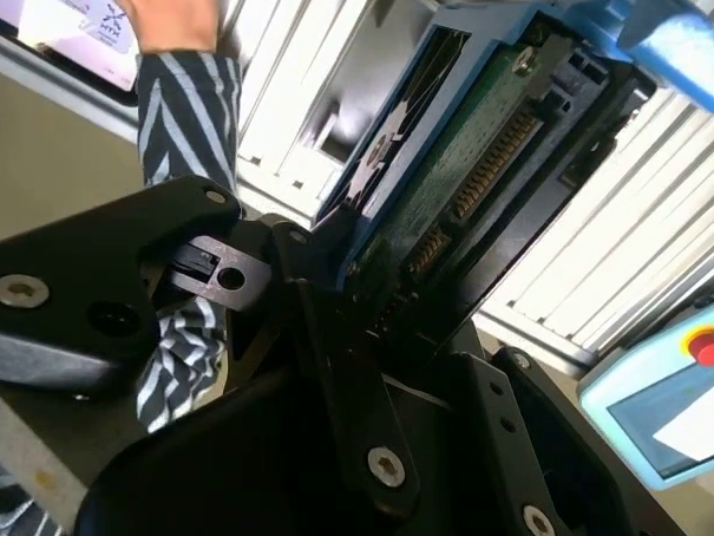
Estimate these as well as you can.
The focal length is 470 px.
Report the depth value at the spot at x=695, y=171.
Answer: About 15.6 inches.
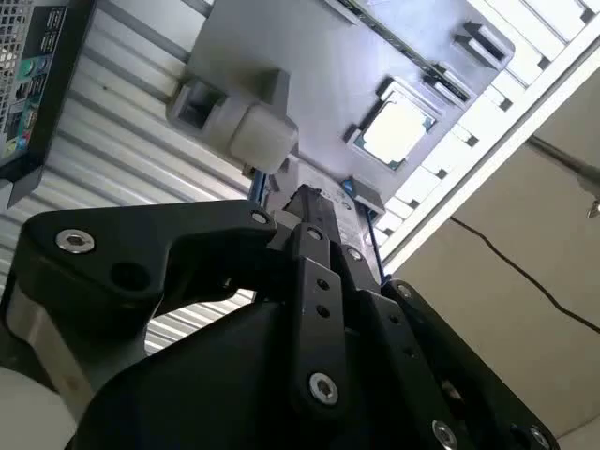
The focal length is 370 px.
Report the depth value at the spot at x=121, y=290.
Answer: About 2.5 inches.
